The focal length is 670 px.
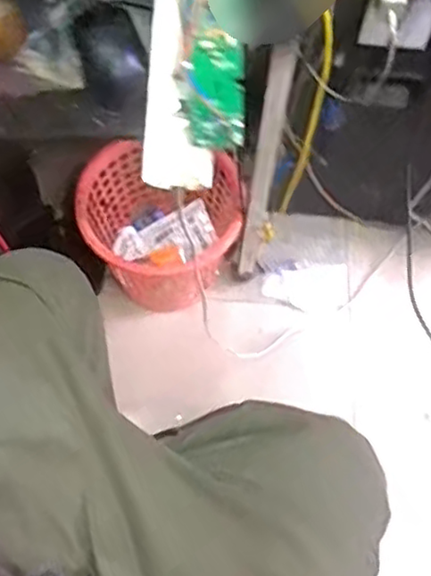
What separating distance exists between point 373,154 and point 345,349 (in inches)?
14.36

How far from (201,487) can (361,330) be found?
2.657ft

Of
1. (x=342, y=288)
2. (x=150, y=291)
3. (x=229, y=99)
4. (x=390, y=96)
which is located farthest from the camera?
(x=342, y=288)

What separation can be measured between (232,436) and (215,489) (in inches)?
3.28

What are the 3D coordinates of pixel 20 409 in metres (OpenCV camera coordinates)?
(-0.164, 0.102, 0.554)

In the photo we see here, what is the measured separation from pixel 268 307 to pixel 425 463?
390mm

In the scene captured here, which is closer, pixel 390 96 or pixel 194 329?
pixel 390 96

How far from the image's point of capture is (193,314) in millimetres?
1218

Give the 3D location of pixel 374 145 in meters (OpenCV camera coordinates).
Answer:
(0.278, -0.250, 1.177)

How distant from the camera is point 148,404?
117.0cm

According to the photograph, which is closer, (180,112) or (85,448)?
(180,112)

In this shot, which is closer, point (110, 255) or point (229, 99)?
point (229, 99)

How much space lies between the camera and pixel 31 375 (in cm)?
57.0

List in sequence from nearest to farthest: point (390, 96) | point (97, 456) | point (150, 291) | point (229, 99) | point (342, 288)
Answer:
1. point (229, 99)
2. point (97, 456)
3. point (390, 96)
4. point (150, 291)
5. point (342, 288)

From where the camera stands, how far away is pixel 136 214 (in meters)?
1.280

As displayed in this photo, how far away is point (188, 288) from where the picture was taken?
1.191m

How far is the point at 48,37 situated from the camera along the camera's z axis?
642 millimetres

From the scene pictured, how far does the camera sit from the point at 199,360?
1181 millimetres

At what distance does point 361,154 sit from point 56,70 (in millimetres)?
704

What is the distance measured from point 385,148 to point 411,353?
0.387 metres

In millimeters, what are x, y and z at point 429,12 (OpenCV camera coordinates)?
(275, -353, 863)

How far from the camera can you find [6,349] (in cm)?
57.6

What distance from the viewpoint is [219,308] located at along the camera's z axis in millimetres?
1263
